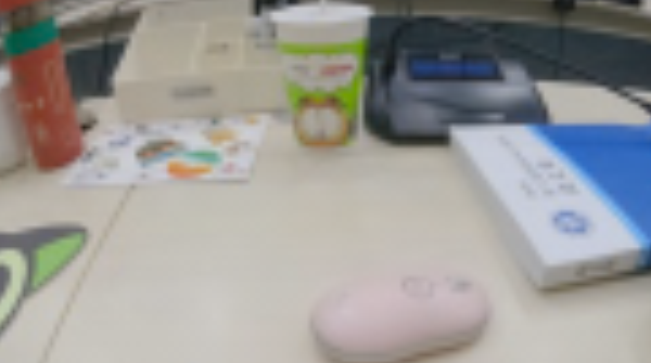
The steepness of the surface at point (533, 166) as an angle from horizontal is 3°.
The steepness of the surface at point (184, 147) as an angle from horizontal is 1°.
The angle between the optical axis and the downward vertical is 58°.
